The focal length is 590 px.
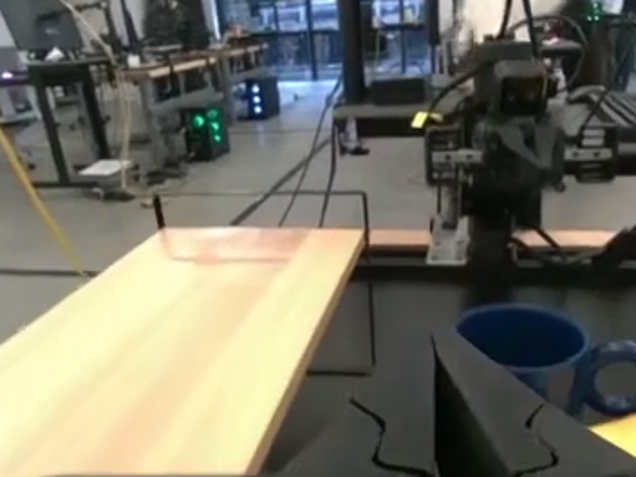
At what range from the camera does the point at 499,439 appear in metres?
0.06

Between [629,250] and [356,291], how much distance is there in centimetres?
33.8

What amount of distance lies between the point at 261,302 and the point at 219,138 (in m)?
5.21

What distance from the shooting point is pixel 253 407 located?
299 mm

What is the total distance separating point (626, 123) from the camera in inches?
41.80

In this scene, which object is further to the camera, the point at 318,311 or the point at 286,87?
the point at 286,87

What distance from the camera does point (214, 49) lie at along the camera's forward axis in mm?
5653

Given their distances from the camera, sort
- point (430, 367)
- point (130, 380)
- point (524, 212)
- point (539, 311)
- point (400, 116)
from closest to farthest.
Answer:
point (430, 367) → point (130, 380) → point (539, 311) → point (524, 212) → point (400, 116)

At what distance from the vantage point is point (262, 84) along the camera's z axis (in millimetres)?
5929

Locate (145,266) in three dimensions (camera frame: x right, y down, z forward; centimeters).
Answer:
(-14.0, 2.3, 49.5)

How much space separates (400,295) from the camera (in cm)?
70.2

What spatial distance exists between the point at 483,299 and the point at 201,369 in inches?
16.56

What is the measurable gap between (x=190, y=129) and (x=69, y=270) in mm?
2413

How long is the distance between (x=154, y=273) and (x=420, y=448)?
0.44m

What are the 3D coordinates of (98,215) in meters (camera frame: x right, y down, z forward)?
(-1.483, -0.150, 4.152)

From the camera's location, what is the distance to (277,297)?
41.5 cm

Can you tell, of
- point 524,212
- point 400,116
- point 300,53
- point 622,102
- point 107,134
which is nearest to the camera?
point 524,212

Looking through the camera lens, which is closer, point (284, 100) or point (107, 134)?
point (107, 134)

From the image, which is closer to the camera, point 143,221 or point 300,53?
point 143,221

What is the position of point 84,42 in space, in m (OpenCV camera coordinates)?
(-1.798, -1.517, 4.762)

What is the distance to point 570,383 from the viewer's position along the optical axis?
15.87 inches

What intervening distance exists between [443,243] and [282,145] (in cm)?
490.1

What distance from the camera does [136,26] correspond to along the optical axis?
5.32 m
